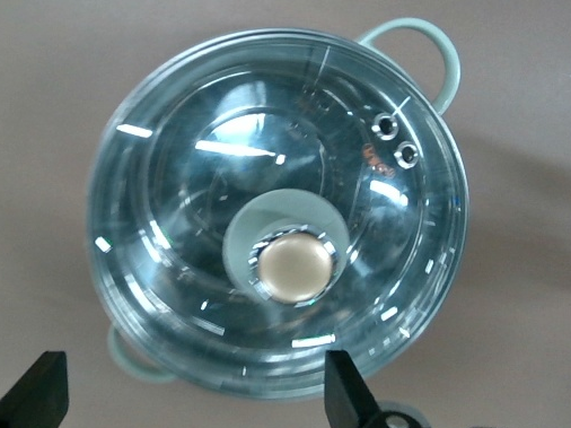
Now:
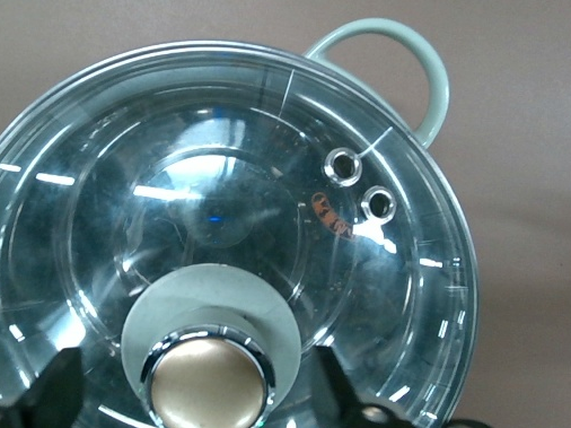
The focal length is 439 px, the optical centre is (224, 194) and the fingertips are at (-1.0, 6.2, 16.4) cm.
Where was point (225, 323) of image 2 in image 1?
[306, 223]
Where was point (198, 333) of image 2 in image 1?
[288, 231]
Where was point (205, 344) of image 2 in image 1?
[294, 238]
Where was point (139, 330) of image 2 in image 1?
[241, 233]
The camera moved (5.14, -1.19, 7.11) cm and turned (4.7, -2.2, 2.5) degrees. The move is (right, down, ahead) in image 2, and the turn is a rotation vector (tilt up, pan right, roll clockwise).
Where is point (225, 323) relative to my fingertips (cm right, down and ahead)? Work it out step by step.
In image 1: (306, 223)
Lens distortion: small
Corrected for the turn = (306, 223) rotated by (-4.7, 2.2, -2.5) degrees = (326, 256)
Parallax in x = 326 - 225 = 101 px
Pixels from centre = 326 - 224 = 102 px
Depth = (focal length · move right - pixels from centre · move ahead) / parallax = (439 · 5.14 - 102 · 7.11) / 101 = (2256.46 - 725.22) / 101 = 1531.24 / 101 = 15.2 cm
Right of the camera = (x - centre x) · depth / focal length = (225 - 224) · 15.2 / 439 = 0.0 cm
Down from the camera = (y - centre y) · depth / focal length = (323 - 194) · 15.2 / 439 = 4.5 cm
From the fingertips = (right, down, depth) - fingertips = (0.0, 4.5, 15.2) - (-1.0, 6.2, 16.4) = (1.0, -1.7, -1.2) cm
Is that point where the fingertips would close? no
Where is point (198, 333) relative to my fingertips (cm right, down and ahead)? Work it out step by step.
In image 1: (288, 231)
Lens distortion: small
Corrected for the turn = (288, 231) rotated by (-4.7, 2.2, -2.5) degrees = (308, 265)
Parallax in x = 308 - 198 = 110 px
Pixels from centre = 308 - 224 = 84 px
Depth = (focal length · move right - pixels from centre · move ahead) / parallax = (439 · 5.14 - 84 · 7.11) / 110 = (2256.46 - 597.24) / 110 = 1659.22 / 110 = 15.1 cm
Right of the camera = (x - centre x) · depth / focal length = (198 - 224) · 15.1 / 439 = -0.9 cm
Down from the camera = (y - centre y) · depth / focal length = (333 - 194) · 15.1 / 439 = 4.8 cm
From the fingertips = (right, down, depth) - fingertips = (-0.9, 4.8, 15.1) - (-1.0, 6.2, 16.4) = (0.1, -1.4, -1.3) cm
Is that point where the fingertips would close? maybe
